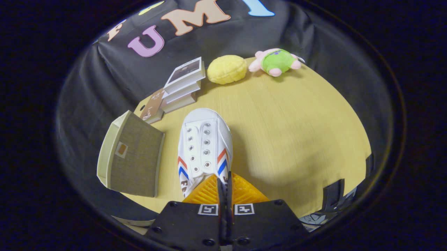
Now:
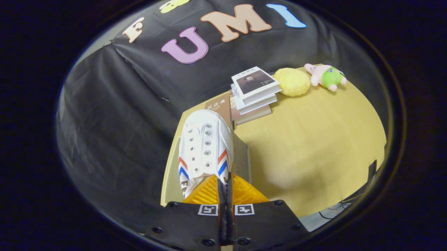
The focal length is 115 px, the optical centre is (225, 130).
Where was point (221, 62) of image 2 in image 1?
[175, 54]
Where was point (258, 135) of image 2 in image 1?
[175, 124]
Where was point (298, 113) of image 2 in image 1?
[218, 102]
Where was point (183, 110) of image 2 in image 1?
[141, 99]
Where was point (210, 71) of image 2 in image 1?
[165, 63]
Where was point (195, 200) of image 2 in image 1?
on the gripper
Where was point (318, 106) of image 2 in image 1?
[247, 93]
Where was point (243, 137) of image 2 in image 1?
[165, 126]
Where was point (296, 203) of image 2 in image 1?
hidden
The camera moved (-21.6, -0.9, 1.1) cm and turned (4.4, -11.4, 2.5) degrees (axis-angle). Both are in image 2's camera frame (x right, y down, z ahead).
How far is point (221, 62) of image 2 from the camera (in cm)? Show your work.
In image 1: (175, 54)
Lens distortion: too large to triangulate
Depth ~ 63.7 cm
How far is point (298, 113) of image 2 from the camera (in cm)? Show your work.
In image 1: (218, 102)
Lens distortion: too large to triangulate
Depth ~ 34.9 cm
